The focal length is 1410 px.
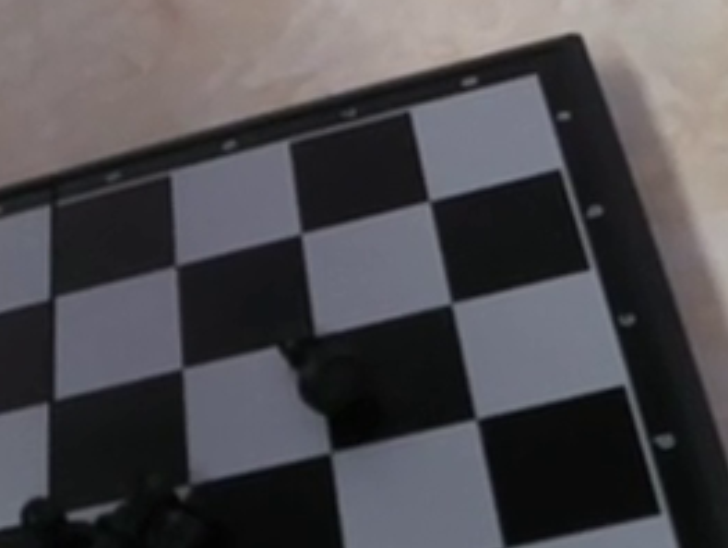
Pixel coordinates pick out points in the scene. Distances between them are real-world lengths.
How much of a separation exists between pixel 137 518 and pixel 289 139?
0.378 feet

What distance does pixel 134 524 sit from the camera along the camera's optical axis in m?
0.283

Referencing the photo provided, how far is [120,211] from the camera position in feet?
1.170

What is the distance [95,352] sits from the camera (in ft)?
1.078

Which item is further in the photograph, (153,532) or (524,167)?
(524,167)

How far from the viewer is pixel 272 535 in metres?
0.287

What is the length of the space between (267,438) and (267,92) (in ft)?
0.418

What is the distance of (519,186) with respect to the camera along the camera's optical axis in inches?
13.02

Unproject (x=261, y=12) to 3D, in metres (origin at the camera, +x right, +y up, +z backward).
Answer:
(-0.030, 0.078, -0.418)

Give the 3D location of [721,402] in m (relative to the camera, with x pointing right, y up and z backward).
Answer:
(0.078, -0.027, -0.301)

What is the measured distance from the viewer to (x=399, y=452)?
0.960 feet

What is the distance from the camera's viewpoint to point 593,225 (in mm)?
319

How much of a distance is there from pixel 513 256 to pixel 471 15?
0.104 m

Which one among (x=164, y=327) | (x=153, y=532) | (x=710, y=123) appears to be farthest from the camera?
(x=710, y=123)

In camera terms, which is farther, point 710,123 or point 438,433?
point 710,123

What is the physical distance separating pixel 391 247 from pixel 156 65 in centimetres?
12.2

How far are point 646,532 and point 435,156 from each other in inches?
4.51

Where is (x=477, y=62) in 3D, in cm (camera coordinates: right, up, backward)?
(2.9, 5.4, -36.2)

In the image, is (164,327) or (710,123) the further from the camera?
(710,123)

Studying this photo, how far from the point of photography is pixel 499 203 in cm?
32.9

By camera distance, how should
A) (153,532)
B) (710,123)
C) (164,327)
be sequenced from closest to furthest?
(153,532)
(164,327)
(710,123)

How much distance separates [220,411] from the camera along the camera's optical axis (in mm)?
310

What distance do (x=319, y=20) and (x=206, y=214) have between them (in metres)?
0.089
